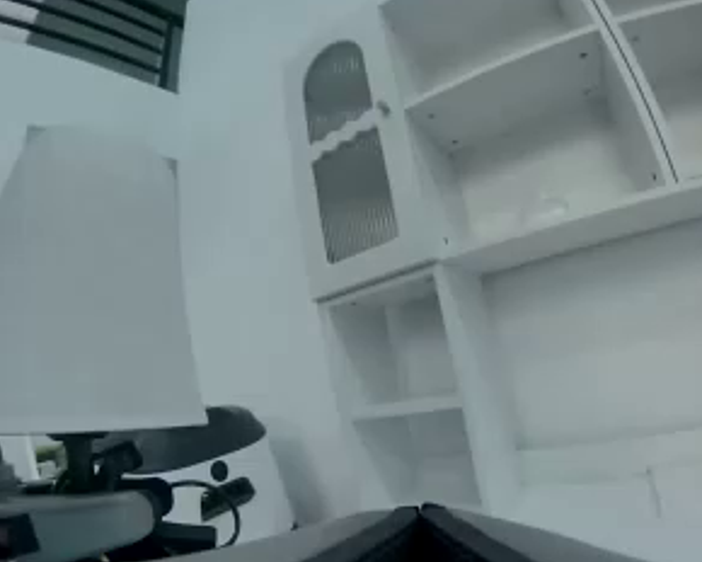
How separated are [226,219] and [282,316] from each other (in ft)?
1.78

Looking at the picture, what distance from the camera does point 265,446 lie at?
1.04 m

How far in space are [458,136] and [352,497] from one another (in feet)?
3.60

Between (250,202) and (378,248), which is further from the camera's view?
(250,202)

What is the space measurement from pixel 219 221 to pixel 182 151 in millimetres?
619

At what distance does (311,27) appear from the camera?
1.32 m

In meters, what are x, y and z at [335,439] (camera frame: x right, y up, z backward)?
(-0.062, -0.505, -1.118)

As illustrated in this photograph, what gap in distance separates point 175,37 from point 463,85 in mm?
2511

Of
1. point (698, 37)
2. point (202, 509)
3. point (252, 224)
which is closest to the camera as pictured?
point (698, 37)

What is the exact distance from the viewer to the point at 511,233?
1.786 feet

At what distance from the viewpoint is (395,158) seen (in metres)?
0.68

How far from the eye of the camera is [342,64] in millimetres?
791

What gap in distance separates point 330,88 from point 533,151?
48.4cm

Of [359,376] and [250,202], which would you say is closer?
[359,376]

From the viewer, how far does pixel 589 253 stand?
2.198ft

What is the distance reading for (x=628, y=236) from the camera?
620 mm

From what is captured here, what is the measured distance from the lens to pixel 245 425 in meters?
1.02

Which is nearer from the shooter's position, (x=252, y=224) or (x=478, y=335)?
(x=478, y=335)

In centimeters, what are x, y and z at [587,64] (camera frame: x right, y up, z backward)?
(42.4, 42.7, -55.4)

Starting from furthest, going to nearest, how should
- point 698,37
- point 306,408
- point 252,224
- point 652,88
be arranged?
point 252,224 → point 306,408 → point 652,88 → point 698,37

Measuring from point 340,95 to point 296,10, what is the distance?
981 mm

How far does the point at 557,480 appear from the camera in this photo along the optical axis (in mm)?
643

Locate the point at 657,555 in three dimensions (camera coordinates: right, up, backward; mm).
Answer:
(395, -369, -300)
